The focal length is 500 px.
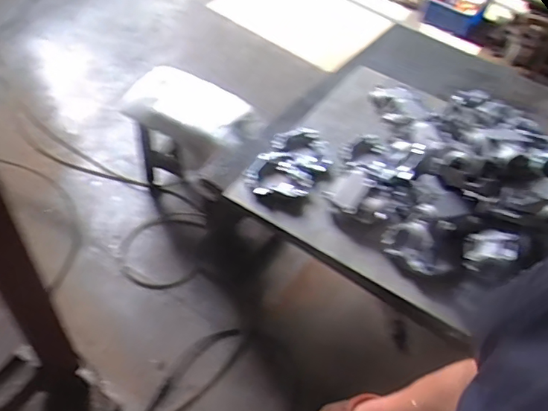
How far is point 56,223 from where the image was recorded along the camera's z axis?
1728mm

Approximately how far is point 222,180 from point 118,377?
0.61 metres

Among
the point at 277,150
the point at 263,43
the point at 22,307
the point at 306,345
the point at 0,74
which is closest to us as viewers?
the point at 22,307

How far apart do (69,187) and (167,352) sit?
0.77 m

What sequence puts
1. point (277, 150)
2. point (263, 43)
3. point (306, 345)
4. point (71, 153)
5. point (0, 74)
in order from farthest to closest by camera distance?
point (263, 43), point (0, 74), point (71, 153), point (306, 345), point (277, 150)

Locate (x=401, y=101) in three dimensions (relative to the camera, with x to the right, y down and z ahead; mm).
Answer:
(413, -336, 1607)

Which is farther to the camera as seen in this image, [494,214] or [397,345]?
[397,345]

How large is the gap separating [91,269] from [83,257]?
0.07 meters

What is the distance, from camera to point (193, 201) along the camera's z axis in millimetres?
1879

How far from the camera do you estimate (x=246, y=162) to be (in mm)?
1390

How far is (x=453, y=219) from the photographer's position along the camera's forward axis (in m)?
1.14

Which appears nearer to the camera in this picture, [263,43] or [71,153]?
[71,153]

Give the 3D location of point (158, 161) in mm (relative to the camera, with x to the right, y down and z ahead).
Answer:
(-426, -163, 1831)

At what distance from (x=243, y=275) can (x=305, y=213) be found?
610 mm

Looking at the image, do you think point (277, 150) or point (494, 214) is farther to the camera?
point (277, 150)

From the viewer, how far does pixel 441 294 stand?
1136mm

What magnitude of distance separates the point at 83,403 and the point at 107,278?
1.211 ft

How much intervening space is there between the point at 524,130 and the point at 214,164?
81.2 centimetres

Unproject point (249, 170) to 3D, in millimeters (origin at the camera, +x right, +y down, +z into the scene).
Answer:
(-64, -92, 1318)

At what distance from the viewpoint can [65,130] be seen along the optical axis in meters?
2.07

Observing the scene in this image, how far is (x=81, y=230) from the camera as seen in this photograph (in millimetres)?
1744

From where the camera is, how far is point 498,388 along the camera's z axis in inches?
10.11

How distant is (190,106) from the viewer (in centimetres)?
158.3
